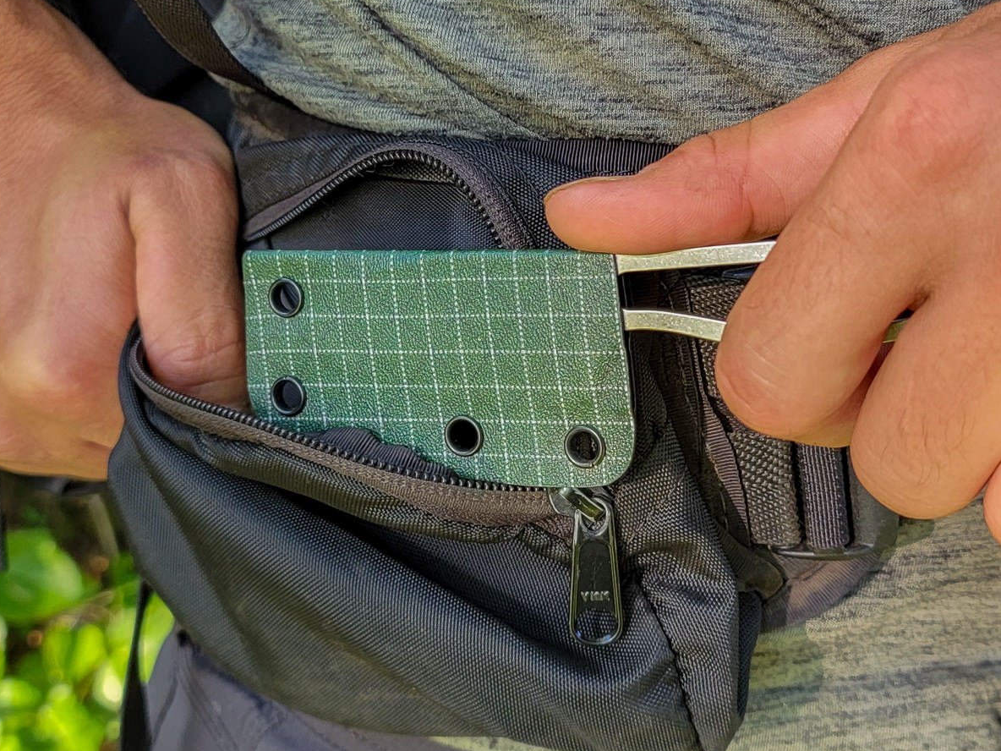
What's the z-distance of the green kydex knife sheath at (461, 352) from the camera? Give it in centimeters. 28.2 centimeters
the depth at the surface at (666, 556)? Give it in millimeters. 284 millimeters
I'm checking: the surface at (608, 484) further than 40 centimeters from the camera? no
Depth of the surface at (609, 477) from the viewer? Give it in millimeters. 275 millimeters
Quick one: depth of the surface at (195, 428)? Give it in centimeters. 29.7 centimeters
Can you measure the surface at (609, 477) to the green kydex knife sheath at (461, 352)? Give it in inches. 1.6 inches
